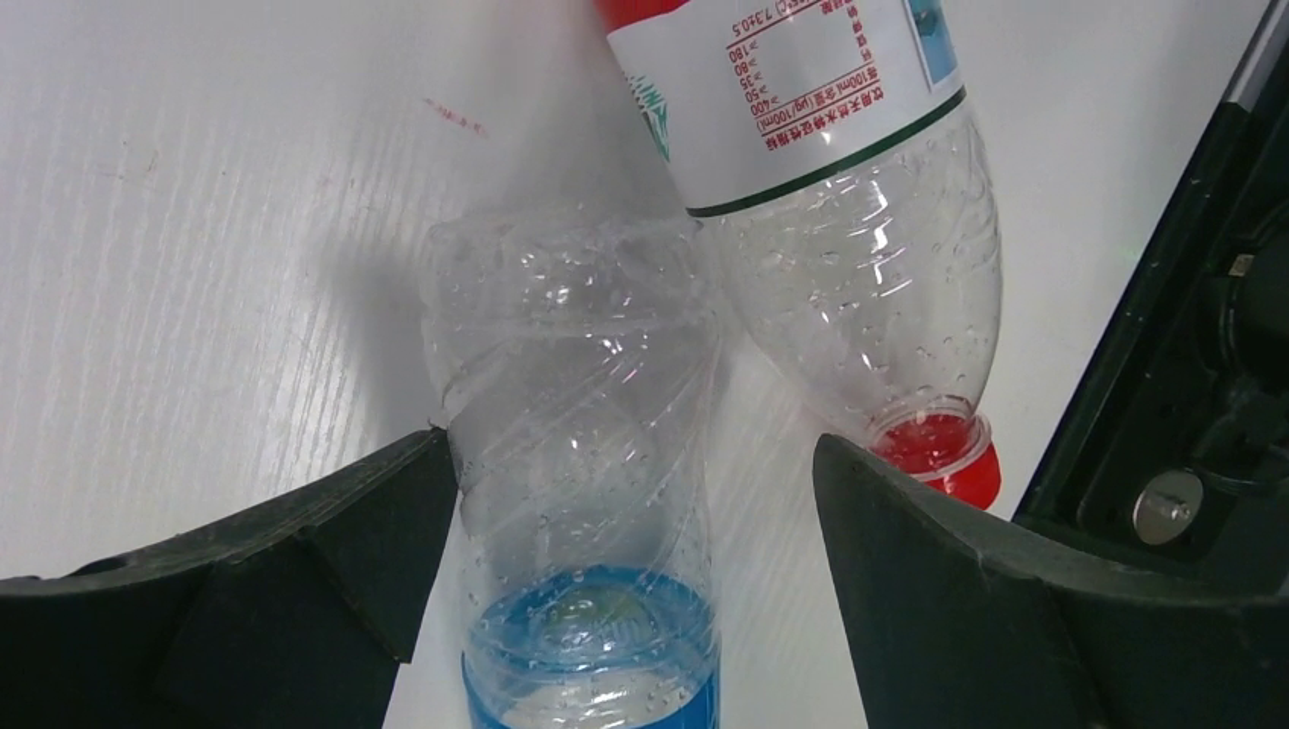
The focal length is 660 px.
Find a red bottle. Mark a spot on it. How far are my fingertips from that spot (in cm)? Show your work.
Where the fingertips would meet: at (632, 445), depth ≈ 14.9 cm
Red bottle: at (821, 183), depth ≈ 12.0 cm
Forward = object depth - fingertip depth = 12.0 - 14.9 = -2.9 cm
Right of the fingertips ≈ 3.5 cm
Down from the fingertips ≈ -5.1 cm
Straight-line distance = sqrt(forward^2 + right^2 + down^2) = sqrt((-2.9)^2 + 3.5^2 + (-5.1)^2) = 6.8 cm
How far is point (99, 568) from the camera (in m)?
0.077
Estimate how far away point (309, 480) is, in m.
0.170
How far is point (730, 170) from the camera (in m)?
0.125
